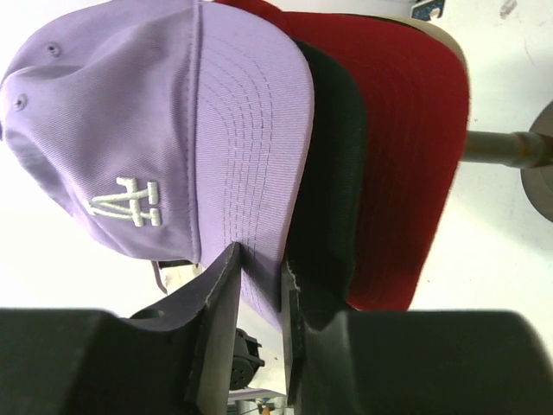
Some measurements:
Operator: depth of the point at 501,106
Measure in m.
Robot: It's about 0.459 meters away.
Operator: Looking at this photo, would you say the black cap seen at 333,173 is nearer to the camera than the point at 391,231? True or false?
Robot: True
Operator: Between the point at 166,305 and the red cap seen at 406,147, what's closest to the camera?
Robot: It looks like the point at 166,305 is nearer.
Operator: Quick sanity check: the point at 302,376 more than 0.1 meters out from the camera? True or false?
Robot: False
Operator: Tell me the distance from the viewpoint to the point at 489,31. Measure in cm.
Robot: It's about 48.1 centimeters away.
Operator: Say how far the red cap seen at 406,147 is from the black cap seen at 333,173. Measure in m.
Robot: About 0.035 meters apart.
